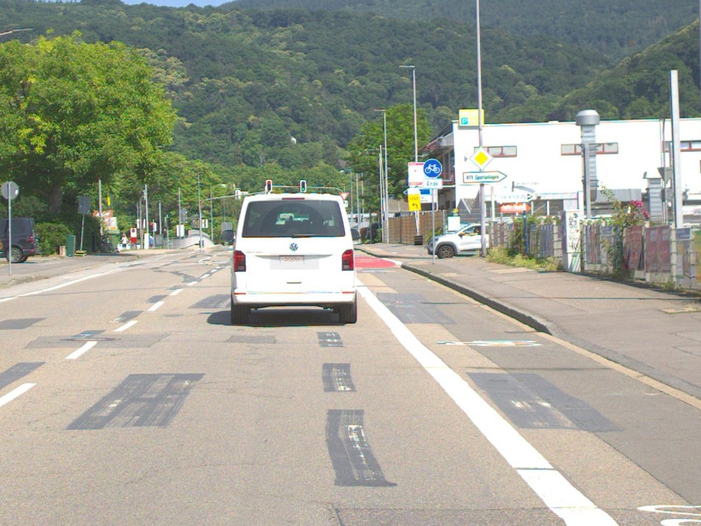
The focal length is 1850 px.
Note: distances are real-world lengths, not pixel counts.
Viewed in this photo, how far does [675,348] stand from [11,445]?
10330 millimetres

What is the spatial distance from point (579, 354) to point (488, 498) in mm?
11243

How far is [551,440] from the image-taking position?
1301cm

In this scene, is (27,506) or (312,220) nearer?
(27,506)

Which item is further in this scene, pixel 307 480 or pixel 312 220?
pixel 312 220

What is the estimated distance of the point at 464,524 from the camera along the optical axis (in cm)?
961

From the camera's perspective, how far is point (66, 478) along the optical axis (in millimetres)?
10994

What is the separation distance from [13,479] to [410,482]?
7.72 ft

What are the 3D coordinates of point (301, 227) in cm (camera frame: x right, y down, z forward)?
(-72, -51, 2675)

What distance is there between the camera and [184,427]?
13.8 m

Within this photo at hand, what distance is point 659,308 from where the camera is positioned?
2749 cm

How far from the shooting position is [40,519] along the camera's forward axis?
944 centimetres

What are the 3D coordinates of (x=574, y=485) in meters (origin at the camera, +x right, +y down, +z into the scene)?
(1.31, 1.30, 10.94)

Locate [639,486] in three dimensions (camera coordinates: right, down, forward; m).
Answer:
(1.70, 1.31, 10.97)

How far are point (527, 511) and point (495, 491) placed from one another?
649 millimetres

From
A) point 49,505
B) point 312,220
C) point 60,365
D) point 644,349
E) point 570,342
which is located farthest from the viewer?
point 312,220

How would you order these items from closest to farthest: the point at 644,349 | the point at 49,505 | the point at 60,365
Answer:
the point at 49,505
the point at 60,365
the point at 644,349

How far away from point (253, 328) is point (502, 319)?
4866 millimetres

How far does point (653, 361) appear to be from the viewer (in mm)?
19807

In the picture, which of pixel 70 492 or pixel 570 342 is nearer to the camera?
pixel 70 492

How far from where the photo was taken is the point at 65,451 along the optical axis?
12291 millimetres

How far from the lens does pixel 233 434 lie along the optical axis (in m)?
13.3

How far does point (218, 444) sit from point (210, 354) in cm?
815
